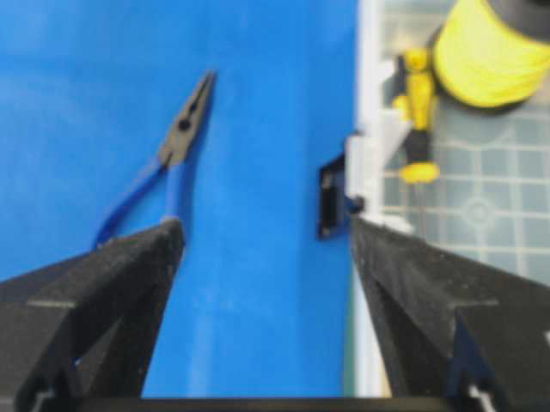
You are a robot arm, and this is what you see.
<question>Depth of the surface at <477, 376> from the viewer? Answer in inches. No need to be exact. Answer in JSON.</question>
<answer>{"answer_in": 3}</answer>
<question>how far away is the nipper from the camera in this shot
Answer in inches. No need to be exact. Answer in JSON.</question>
<answer>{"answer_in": 14}</answer>
<question>how far between the surface at <106, 204> and the surface at <144, 144>
Answer in inches. No need to be exact. Answer in JSON.</question>
<answer>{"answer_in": 2}</answer>
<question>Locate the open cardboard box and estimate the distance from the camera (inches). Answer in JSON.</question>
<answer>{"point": null, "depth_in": null}</answer>
